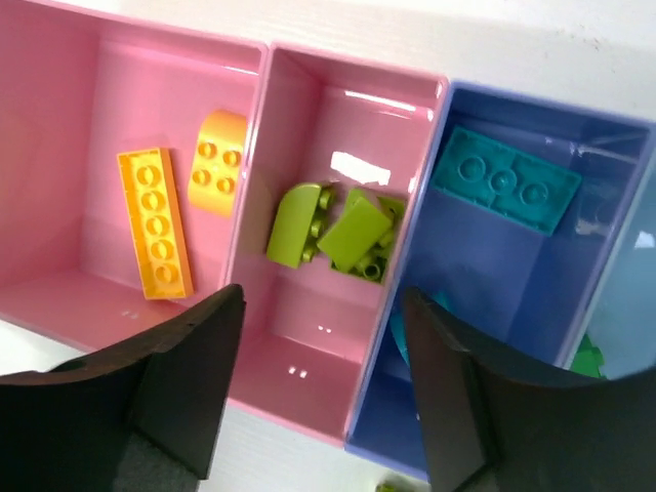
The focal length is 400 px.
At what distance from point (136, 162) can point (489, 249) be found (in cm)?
22.1

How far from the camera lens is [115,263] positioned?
28.1 cm

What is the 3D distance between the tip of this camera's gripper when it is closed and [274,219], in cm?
8.1

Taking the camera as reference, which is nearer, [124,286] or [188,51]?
[188,51]

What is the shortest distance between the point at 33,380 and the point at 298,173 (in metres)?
0.188

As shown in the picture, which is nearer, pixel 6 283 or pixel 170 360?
pixel 170 360

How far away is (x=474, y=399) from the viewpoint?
0.072 meters

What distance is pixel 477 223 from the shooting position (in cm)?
22.2

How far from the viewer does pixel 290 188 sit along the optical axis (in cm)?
22.8

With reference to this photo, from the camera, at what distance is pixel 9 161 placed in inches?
8.68

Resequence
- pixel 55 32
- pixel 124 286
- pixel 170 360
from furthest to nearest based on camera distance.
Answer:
pixel 124 286 → pixel 55 32 → pixel 170 360

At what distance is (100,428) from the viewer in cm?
6.2

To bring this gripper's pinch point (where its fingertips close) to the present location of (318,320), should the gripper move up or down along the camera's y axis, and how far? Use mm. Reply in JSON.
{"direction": "down", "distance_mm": 29}

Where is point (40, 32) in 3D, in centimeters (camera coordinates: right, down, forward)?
(-16.3, -11.6, 21.9)

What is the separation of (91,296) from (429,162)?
229mm

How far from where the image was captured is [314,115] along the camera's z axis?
0.753 ft

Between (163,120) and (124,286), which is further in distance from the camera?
(124,286)

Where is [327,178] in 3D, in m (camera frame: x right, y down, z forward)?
(-0.006, -0.038, 0.236)

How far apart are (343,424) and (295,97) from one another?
161mm

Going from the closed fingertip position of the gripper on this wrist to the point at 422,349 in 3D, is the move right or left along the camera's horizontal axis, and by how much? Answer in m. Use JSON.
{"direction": "right", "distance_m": 0.030}

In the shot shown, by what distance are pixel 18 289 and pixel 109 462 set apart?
23.3 centimetres

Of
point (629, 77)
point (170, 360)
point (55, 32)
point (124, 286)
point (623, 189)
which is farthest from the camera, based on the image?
point (124, 286)

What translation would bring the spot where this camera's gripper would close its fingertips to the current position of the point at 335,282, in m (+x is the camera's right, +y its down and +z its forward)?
(0.005, 0.005, 0.098)

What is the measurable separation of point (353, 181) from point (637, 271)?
159mm

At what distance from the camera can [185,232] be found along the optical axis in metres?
0.264

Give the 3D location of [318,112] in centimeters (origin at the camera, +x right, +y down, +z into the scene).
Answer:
(-1.1, -7.5, 23.0)

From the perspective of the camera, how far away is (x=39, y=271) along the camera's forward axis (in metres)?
0.256
